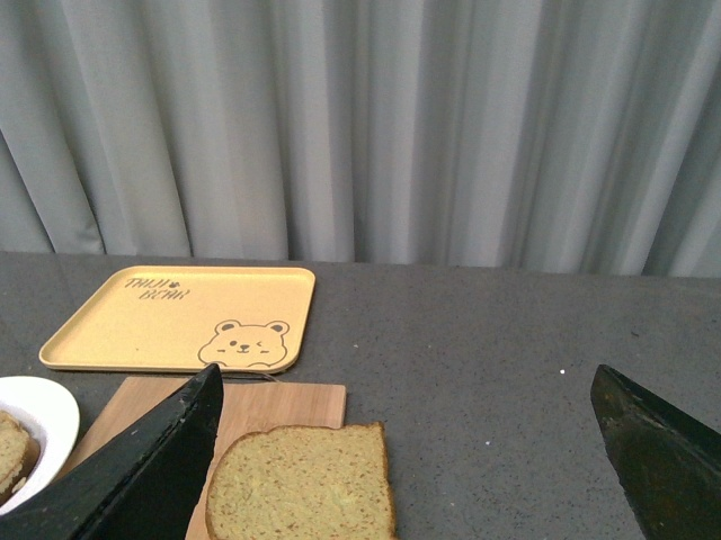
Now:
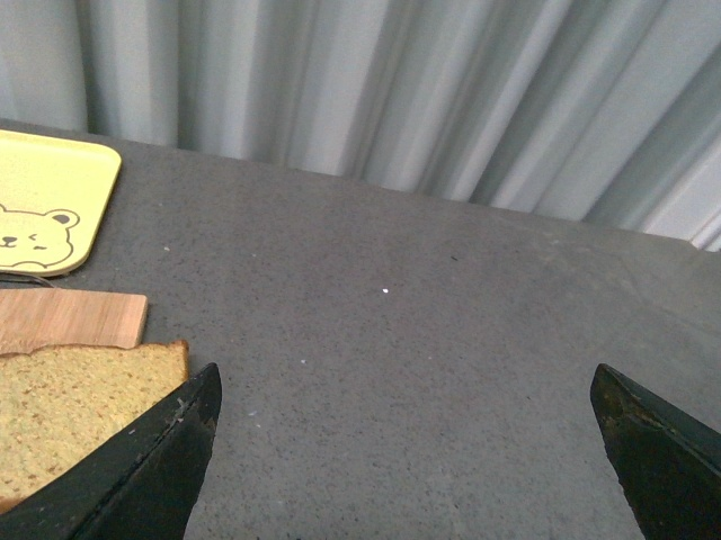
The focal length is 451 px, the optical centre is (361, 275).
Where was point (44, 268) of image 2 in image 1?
[268, 367]
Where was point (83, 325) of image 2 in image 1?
[301, 411]
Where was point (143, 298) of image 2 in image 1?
[343, 388]
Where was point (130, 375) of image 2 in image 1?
[340, 451]
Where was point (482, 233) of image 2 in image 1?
[665, 305]
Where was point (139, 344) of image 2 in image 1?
[344, 426]
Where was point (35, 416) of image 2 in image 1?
[276, 482]
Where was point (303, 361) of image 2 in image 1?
[488, 443]
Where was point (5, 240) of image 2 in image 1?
[241, 347]
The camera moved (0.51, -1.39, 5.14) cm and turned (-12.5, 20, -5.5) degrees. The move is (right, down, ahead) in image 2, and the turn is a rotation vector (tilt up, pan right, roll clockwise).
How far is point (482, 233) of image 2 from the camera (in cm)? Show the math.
Match in image 1: (665, 305)
Lens distortion: small
Without the rotation = (665, 305) rotated by (12.5, -20, 5.5) degrees = (475, 226)
Parallax in x = 475 − 482 = -7 px, too small to triangulate
Estimated depth ≈ 68.1 cm
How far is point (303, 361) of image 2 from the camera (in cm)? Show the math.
Match in image 1: (488, 443)
Lens distortion: small
Without the rotation = (488, 443) rotated by (12.5, -20, 5.5) degrees = (314, 337)
Parallax in y = 337 − 361 = -24 px
Pixels from centre = 337 − 275 = 62 px
Depth = (focal length × move down − pixels from centre × move ahead) ÷ parallax = (451 × (-1.39) − 62 × 5.14) ÷ (-24) = (-626.89 − 318.68) ÷ (-24) = -945.57 ÷ (-24) = 39.4 cm
